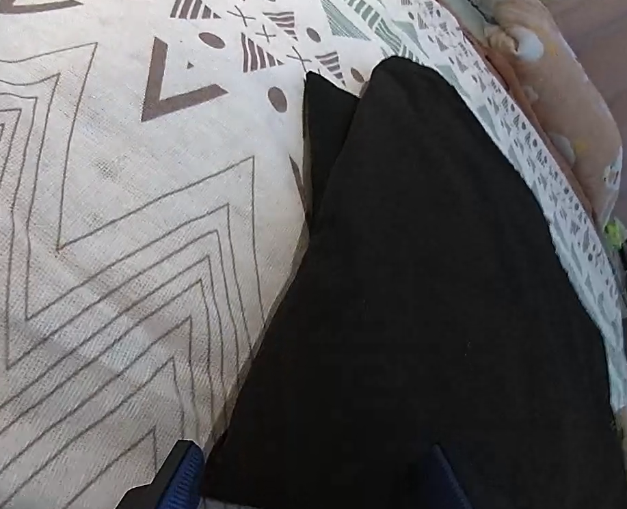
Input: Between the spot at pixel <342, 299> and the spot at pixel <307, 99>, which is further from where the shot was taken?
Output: the spot at pixel <307, 99>
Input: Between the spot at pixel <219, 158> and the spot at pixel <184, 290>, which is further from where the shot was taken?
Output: the spot at pixel <219, 158>
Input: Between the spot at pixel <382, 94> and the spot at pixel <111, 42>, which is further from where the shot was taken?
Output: the spot at pixel <382, 94>
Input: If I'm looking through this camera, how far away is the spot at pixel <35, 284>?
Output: ~9.2 centimetres
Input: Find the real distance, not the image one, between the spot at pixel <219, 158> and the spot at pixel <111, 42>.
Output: ~7.0 centimetres
